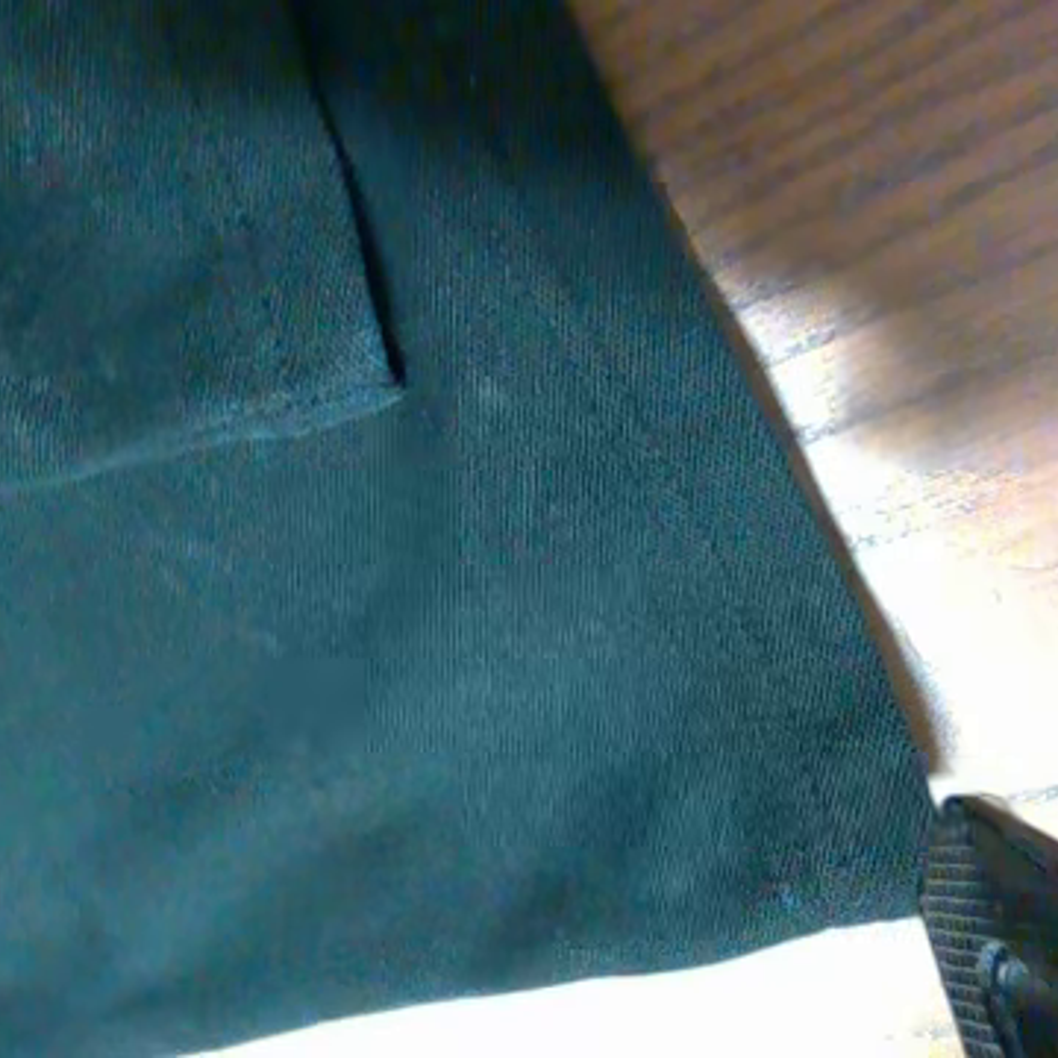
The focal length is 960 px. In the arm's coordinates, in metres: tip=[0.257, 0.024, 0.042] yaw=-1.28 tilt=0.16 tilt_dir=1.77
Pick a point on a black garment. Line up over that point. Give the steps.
Black garment: pixel (395, 692)
Going straight down, the gripper lands at: (511, 603)
Offset right in the image ≈ -0.019 m
Offset up in the image ≈ -0.019 m
Image right, in the arm's axes = (cos(yaw), sin(yaw)) = (cos(-1.28), sin(-1.28)) = (0.287, -0.958)
Image up, in the arm's axes = (-sin(yaw), cos(yaw)) = (0.958, 0.287)
Move = offset right × image right + offset up × image up = -0.019 × (0.287, -0.958) + (-0.019) × (0.958, 0.287) = (-0.024, 0.013) m
Target = tip + move = (0.257, 0.024) + (-0.024, 0.013) = (0.233, 0.037) m
Distance to move = √((-0.024)² + 0.013²) = 0.027 m
Lined up to begin with (within 0.02 m)? 0.027 ≥ 0.02, so no
